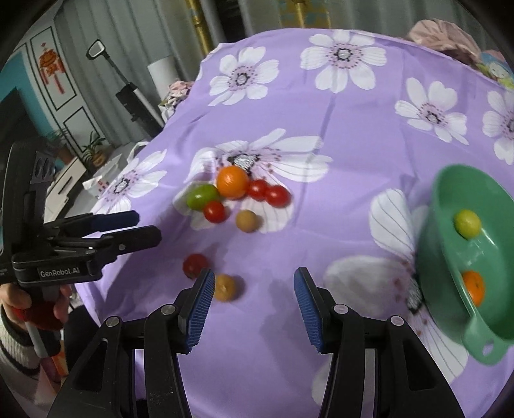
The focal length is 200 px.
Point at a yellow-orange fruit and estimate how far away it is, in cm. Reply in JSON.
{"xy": [225, 287], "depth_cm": 17.2}
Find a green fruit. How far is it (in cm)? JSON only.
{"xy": [202, 195], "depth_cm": 24.3}
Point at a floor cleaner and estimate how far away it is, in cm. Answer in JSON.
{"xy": [135, 100], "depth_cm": 93.7}
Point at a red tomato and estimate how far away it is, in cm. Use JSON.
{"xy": [195, 265], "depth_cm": 19.2}
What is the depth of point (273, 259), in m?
0.196
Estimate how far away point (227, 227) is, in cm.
23.2
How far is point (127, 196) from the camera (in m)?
0.328
